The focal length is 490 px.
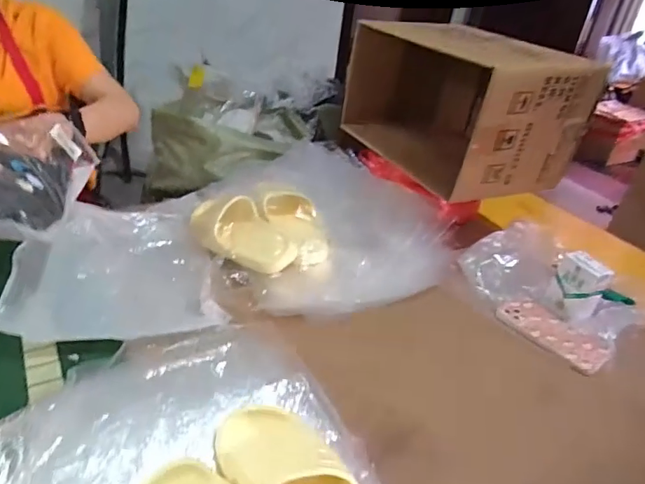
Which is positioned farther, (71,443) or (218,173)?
(218,173)

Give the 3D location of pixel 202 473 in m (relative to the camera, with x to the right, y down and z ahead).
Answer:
(-0.115, 0.221, 0.464)

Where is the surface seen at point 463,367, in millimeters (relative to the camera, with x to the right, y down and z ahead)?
(194, 173, 681)

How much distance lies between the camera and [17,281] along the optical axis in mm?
687

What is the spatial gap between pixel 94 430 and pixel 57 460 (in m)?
0.041

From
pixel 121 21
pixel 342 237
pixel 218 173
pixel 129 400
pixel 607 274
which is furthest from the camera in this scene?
pixel 121 21

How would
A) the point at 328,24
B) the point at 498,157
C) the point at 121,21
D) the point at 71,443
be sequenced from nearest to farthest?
1. the point at 71,443
2. the point at 498,157
3. the point at 121,21
4. the point at 328,24

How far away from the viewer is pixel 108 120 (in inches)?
34.77

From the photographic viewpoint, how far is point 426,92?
1.051 m

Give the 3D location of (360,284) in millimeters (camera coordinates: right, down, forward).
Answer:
(60, 67, 788)

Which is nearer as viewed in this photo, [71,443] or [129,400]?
[71,443]

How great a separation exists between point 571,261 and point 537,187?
190 mm

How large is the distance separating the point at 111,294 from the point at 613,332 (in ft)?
2.508

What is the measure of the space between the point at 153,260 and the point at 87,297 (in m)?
0.127

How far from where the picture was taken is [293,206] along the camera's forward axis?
0.846 metres

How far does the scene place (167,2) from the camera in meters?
2.029

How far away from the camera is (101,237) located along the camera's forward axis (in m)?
0.835

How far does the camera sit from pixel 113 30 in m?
1.899

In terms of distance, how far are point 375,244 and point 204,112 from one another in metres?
0.642

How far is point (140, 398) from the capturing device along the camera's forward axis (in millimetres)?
530

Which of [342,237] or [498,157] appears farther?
[342,237]

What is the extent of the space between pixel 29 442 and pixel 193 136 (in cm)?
70.5

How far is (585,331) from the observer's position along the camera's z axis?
0.766m
